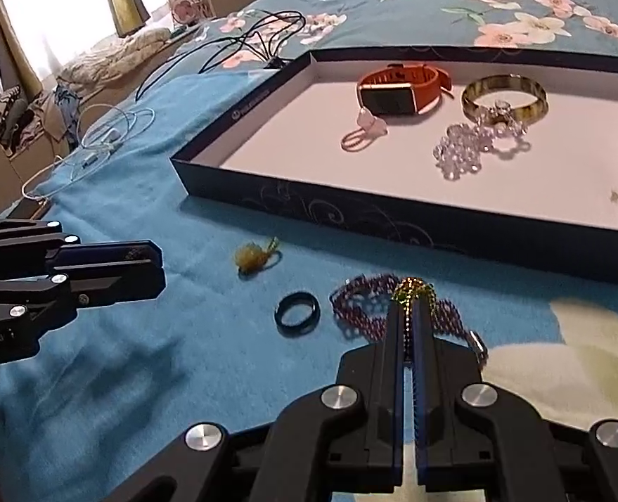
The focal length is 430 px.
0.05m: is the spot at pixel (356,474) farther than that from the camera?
Yes.

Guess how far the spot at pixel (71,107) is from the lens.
~1.863m.

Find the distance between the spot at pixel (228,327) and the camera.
~0.215m.

